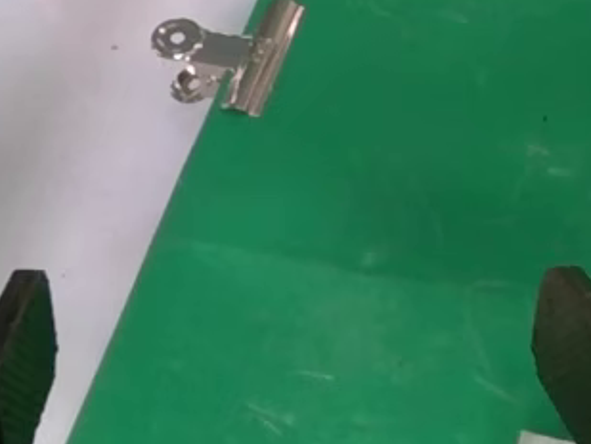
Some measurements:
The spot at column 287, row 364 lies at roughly 29.7 centimetres from the camera.
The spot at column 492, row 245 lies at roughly 31.5 centimetres from the camera.
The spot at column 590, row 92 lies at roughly 35.3 centimetres from the camera.
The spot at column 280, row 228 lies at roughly 33.1 centimetres from the camera.
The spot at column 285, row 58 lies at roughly 38.6 centimetres from the camera.
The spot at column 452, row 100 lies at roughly 35.9 centimetres from the camera.
